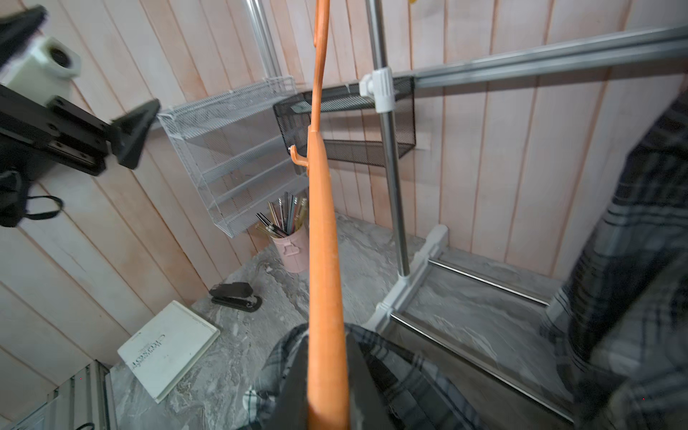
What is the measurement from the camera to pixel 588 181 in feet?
1.27

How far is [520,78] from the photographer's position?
15.53 inches

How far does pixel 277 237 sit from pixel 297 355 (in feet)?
1.81

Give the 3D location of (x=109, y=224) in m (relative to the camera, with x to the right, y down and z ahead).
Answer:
(-0.522, 0.027, 0.569)

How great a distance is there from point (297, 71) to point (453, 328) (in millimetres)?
736

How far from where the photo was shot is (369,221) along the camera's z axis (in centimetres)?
84.0

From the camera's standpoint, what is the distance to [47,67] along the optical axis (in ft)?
0.68

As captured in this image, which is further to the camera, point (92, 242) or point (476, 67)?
point (92, 242)

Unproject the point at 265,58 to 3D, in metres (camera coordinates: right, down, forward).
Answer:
(-0.198, -0.440, 0.739)

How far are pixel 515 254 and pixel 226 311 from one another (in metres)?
0.69

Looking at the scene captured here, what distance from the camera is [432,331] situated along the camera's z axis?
44.8 centimetres

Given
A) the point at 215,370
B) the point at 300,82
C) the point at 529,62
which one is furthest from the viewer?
the point at 300,82

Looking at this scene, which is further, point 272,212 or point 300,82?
point 300,82

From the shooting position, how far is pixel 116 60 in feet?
1.73

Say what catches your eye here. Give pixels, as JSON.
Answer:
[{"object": "bare orange hanger", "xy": [323, 260]}]

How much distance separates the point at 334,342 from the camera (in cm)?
7.4

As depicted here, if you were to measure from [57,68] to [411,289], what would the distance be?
0.57 metres

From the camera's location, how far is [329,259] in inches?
3.76
